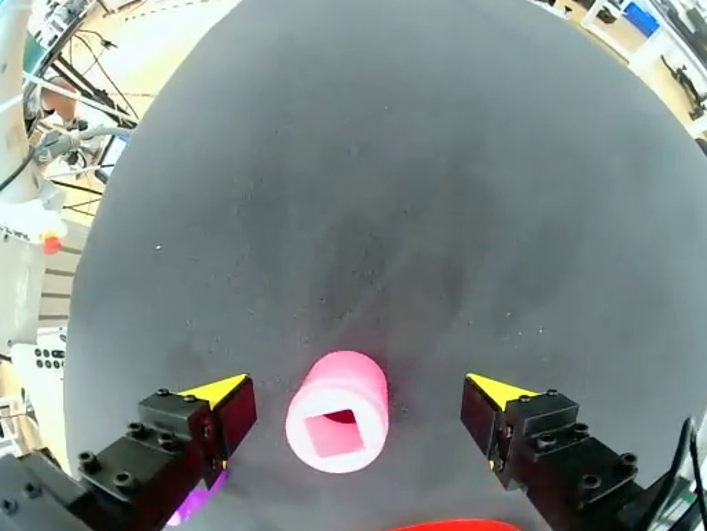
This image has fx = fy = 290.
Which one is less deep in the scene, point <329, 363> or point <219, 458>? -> point <219, 458>
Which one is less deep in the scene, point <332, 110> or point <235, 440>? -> point <235, 440>
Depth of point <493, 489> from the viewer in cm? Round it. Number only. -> 12
